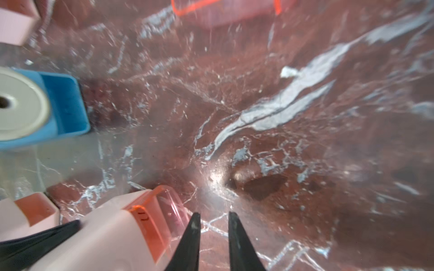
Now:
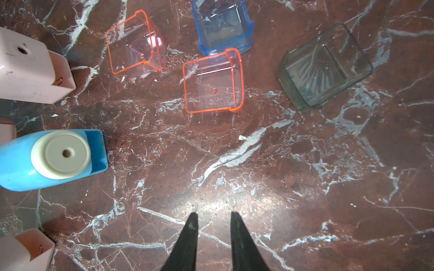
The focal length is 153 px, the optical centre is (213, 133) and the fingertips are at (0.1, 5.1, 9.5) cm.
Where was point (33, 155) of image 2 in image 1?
out of view
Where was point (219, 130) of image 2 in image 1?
[243, 60]
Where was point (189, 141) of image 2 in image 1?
[189, 86]
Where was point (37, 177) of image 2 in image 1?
out of view
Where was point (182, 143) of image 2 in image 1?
[179, 90]
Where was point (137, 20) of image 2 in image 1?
out of view
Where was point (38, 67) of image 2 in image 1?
out of view
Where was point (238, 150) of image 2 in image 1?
[278, 99]
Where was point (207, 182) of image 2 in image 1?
[220, 155]
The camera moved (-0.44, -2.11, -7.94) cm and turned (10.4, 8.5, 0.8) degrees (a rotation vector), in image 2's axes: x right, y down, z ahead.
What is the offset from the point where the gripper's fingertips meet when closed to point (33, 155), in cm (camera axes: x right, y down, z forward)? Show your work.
Same point in image 1: out of view, so can't triangulate
Depth by eye ≈ 14.2 cm
Right of the camera = (x - centre x) × depth / focal length = (33 - 213) × 14.2 / 153 = -16.7 cm
Down from the camera = (y - centre y) × depth / focal length = (155 - 133) × 14.2 / 153 = 2.0 cm
Offset = (right, down, depth) - fingertips = (-16.7, 2.0, 14.2) - (0.1, 5.1, 9.5) = (-16.8, -3.1, 4.7) cm
Between the fingers? no
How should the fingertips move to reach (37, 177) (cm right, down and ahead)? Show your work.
Same point in image 1: out of view, so can't triangulate
Depth by eye ≈ 14.8 cm
Right of the camera ≈ -17.2 cm
Down from the camera ≈ 4.0 cm
Offset = (right, down, depth) - fingertips = (-17.2, 4.0, 14.8) - (0.1, 5.1, 9.5) = (-17.3, -1.1, 5.3) cm
Between the fingers? no
